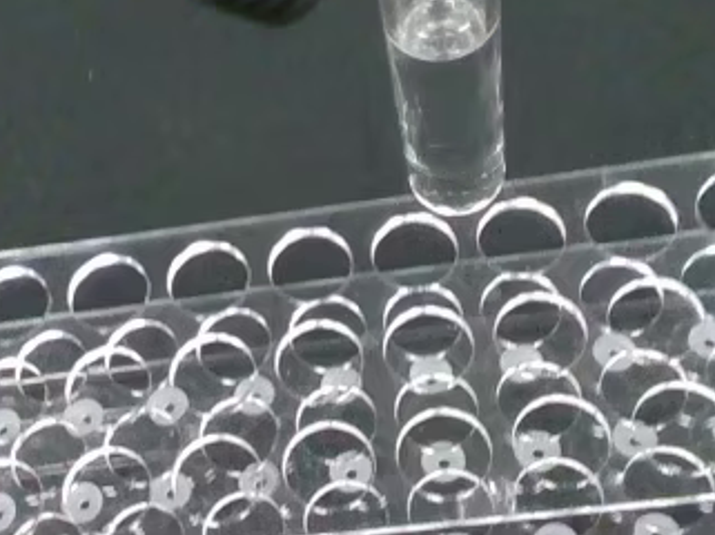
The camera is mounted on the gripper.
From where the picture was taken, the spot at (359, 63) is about 16.8 in away.
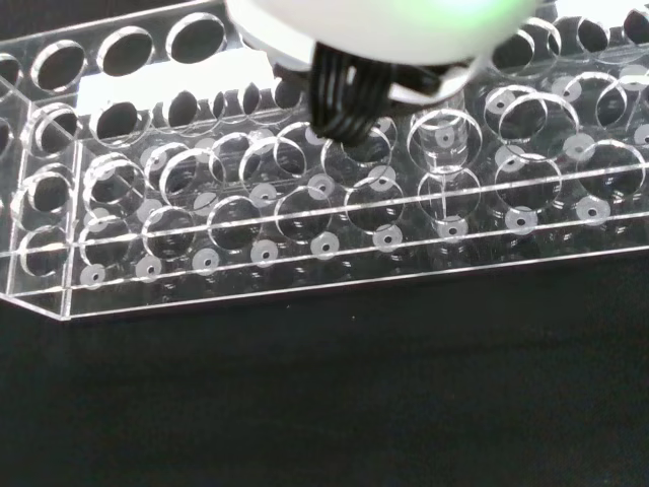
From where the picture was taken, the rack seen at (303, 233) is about 9.4 in away.
